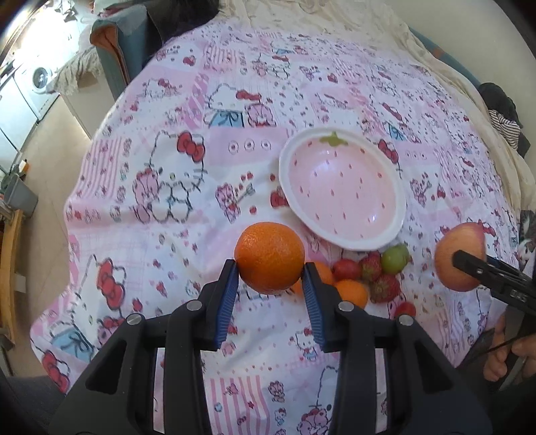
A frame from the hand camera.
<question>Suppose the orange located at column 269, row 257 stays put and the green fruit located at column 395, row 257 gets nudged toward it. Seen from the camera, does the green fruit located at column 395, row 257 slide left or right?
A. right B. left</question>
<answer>B</answer>
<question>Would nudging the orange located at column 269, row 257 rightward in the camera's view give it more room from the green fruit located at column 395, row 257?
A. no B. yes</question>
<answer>A</answer>
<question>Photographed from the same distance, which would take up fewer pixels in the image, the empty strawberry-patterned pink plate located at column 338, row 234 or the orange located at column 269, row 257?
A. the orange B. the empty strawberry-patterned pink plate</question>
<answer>A</answer>
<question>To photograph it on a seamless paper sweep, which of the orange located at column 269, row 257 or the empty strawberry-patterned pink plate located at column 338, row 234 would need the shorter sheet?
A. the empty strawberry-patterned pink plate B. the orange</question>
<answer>B</answer>
